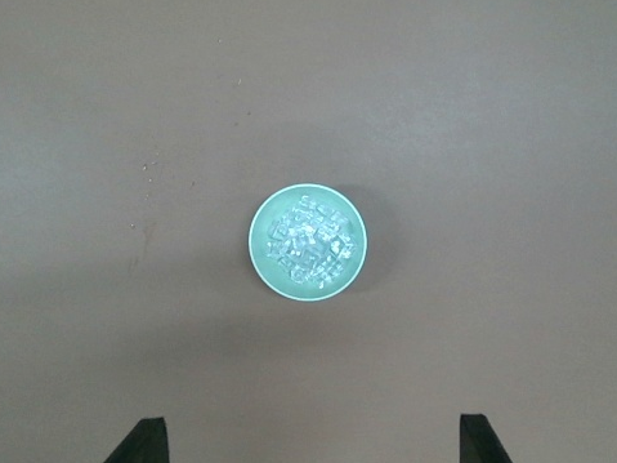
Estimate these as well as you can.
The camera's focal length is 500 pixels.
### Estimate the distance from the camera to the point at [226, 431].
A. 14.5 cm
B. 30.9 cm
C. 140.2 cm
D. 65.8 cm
D

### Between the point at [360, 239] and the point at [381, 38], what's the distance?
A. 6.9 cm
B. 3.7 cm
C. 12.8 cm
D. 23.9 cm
D

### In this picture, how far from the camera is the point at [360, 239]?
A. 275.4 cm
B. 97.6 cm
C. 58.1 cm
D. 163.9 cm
C

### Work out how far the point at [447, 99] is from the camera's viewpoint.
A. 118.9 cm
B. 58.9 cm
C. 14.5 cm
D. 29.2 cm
B

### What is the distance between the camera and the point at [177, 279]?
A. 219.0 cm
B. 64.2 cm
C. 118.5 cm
B

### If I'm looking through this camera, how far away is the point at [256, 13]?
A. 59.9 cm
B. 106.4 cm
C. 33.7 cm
A

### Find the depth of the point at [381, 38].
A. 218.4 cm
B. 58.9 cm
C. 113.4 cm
B

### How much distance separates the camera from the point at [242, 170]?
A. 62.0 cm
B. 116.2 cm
A

